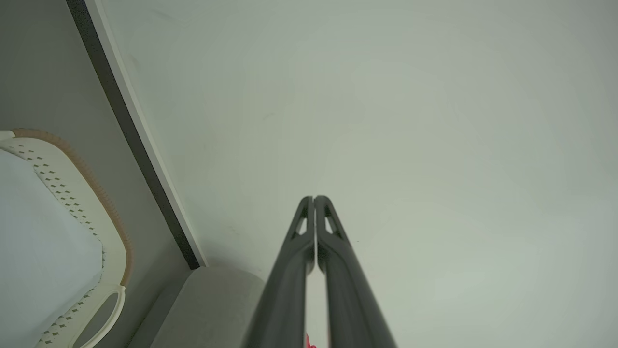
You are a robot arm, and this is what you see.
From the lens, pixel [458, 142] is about 55.8 cm away.
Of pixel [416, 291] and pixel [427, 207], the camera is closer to pixel [427, 207].
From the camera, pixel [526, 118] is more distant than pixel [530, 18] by 9.9 cm.
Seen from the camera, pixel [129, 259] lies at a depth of 41.8 cm.
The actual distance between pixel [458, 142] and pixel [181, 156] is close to 69.3 cm.
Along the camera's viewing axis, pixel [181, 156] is 61.1 cm out.
